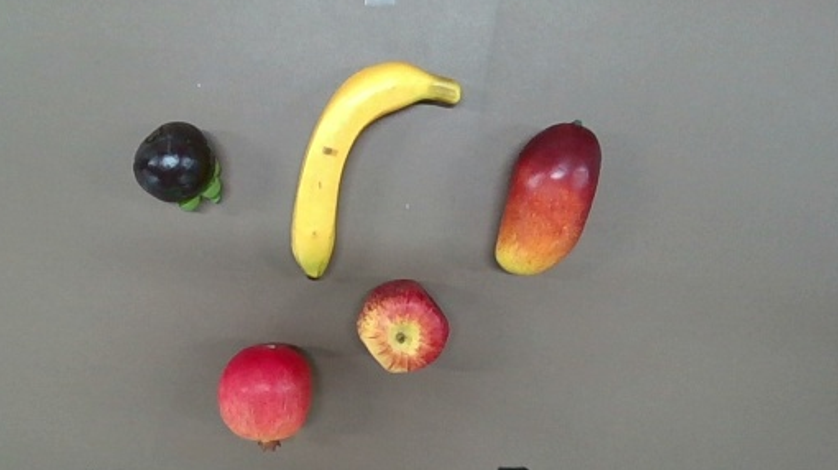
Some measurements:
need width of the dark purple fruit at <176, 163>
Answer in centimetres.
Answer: around 6.1cm
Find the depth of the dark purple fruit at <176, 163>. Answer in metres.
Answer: around 0.473m
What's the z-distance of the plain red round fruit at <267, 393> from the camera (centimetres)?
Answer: around 49.2cm
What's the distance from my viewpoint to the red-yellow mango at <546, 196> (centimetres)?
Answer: around 45.9cm
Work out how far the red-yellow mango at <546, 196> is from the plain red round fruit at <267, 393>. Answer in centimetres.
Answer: around 25.7cm
